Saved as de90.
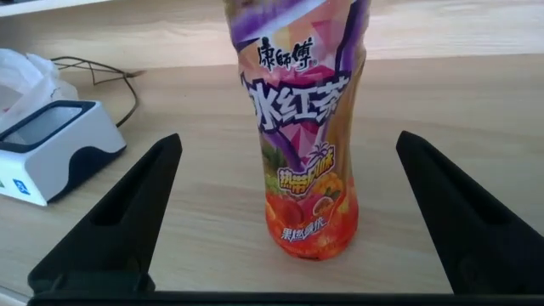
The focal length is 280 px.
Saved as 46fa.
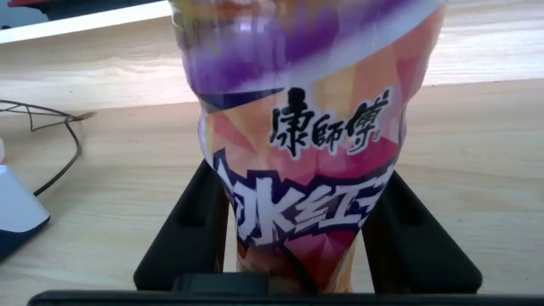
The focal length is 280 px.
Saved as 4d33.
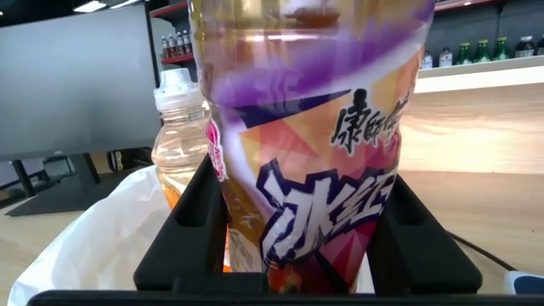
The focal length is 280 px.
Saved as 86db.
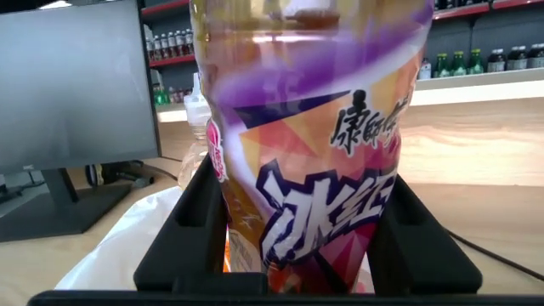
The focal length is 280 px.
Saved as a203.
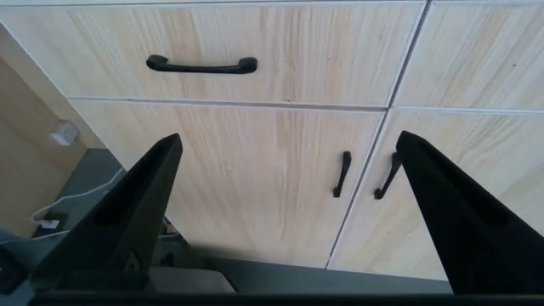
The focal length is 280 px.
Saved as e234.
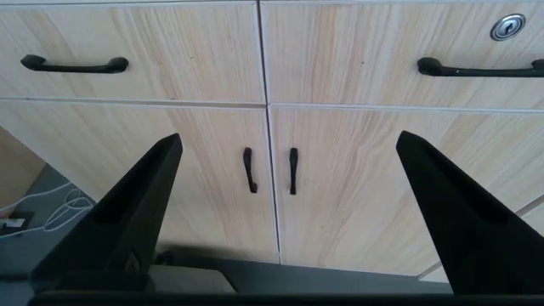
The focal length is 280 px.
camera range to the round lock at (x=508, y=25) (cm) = 27.1
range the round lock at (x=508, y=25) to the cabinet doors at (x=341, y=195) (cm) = 36.4
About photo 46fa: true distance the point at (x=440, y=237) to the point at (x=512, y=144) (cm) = 26.1
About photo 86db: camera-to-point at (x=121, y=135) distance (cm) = 51.3
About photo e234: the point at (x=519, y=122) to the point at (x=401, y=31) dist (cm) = 25.4
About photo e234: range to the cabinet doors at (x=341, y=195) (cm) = 55.3
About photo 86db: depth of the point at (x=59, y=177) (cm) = 56.0
